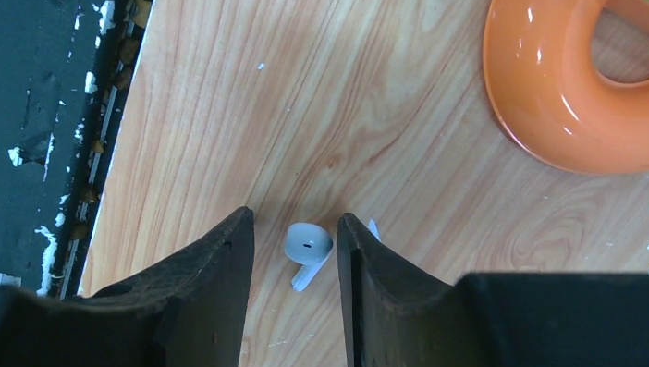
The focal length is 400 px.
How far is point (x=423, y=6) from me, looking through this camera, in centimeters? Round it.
12 centimeters.
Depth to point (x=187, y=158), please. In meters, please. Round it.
0.14 meters.
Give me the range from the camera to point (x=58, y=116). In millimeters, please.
135 millimeters.
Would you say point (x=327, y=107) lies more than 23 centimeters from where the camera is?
No.
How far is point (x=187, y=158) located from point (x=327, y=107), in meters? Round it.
0.05 meters.
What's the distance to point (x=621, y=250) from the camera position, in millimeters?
160 millimeters.
